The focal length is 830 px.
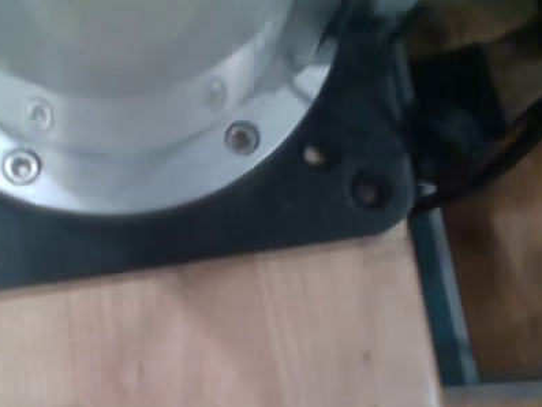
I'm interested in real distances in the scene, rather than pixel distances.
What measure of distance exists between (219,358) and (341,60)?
8.3 cm

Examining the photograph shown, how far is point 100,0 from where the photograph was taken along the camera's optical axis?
11.4 centimetres

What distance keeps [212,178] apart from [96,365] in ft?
0.18

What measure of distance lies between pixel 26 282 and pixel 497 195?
0.87 meters

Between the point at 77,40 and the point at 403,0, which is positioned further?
the point at 403,0

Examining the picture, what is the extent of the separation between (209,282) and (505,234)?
0.84 metres

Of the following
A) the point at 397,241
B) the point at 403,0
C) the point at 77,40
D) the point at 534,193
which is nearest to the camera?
the point at 77,40

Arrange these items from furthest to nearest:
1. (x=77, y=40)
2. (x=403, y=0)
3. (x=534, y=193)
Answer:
(x=534, y=193) → (x=403, y=0) → (x=77, y=40)

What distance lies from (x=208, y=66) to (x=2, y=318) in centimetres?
10.0

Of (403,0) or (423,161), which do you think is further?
(423,161)

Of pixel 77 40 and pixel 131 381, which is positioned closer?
pixel 77 40

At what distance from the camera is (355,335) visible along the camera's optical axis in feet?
0.72

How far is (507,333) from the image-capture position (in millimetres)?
978

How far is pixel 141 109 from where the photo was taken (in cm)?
15.3

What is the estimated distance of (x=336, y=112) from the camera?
228mm

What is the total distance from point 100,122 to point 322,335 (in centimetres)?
9.2

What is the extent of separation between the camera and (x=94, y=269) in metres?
0.21

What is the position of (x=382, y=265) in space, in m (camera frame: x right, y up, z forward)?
(0.030, -0.017, 0.226)

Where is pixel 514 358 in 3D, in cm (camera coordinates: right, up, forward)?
(28.4, -18.1, 97.3)

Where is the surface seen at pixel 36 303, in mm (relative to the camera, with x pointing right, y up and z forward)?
(-59, -25, 209)

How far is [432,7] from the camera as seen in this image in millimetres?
206

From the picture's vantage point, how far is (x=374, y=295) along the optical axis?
22.4cm

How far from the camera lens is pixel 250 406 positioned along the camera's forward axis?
21.2 cm
